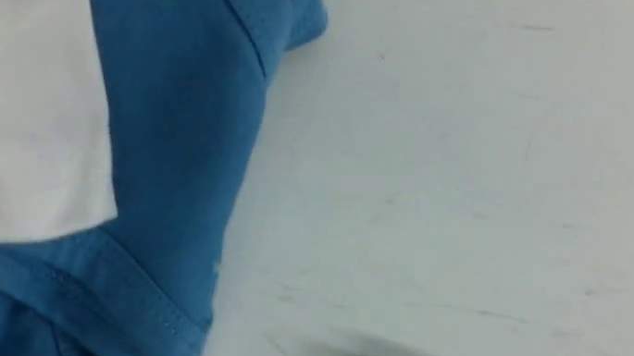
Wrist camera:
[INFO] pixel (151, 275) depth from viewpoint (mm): 184
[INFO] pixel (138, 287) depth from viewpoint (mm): 184
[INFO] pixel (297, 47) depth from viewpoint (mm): 222
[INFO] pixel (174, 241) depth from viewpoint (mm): 184
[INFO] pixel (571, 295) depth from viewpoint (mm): 223
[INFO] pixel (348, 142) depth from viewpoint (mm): 220
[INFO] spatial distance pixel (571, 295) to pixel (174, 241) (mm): 108
